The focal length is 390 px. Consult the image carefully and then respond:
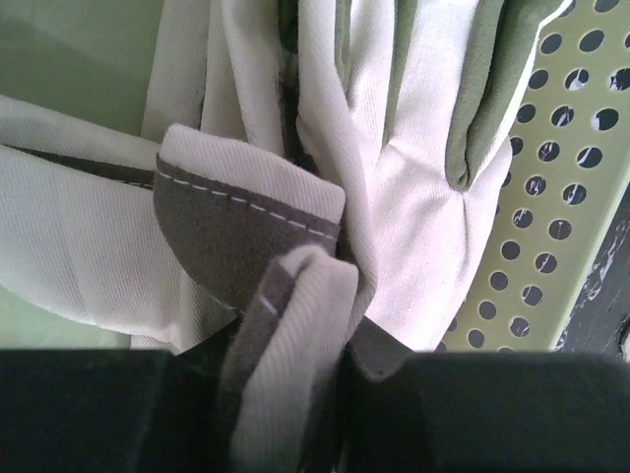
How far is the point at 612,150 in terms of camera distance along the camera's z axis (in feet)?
0.48

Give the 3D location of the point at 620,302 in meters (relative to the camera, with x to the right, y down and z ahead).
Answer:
(0.348, 0.069, 0.423)

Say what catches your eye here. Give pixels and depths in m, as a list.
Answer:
- glove (285, 325): 0.062 m
- perforated wall (571, 217): 0.158 m

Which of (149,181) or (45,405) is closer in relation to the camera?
(45,405)

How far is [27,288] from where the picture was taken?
10.9 centimetres

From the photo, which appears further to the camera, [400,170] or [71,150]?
[400,170]

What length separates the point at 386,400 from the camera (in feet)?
0.14

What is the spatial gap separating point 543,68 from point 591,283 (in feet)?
0.94

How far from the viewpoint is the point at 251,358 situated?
6.1 cm

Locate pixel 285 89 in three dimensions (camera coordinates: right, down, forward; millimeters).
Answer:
(-6, -41, 105)

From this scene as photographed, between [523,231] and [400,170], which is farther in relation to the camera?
[523,231]

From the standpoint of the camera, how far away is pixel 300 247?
8.2 centimetres

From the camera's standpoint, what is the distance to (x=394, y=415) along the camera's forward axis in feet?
0.13

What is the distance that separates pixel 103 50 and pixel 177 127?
0.187ft

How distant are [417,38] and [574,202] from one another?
3.71 inches

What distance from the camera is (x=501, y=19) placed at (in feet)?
0.45

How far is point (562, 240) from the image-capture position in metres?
0.16

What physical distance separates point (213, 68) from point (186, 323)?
7.4cm
